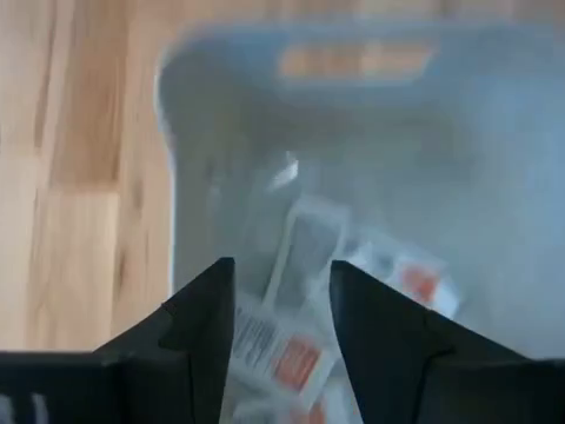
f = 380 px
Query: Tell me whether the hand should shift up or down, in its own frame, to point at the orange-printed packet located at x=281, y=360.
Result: Down.
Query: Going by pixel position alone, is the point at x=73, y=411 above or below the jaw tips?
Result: Below.
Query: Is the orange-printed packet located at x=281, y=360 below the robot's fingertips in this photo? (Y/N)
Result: Y.
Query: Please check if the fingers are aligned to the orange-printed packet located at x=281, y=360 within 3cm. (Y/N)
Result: N.
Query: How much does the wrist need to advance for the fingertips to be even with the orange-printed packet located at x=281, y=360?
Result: 4.4cm forward.
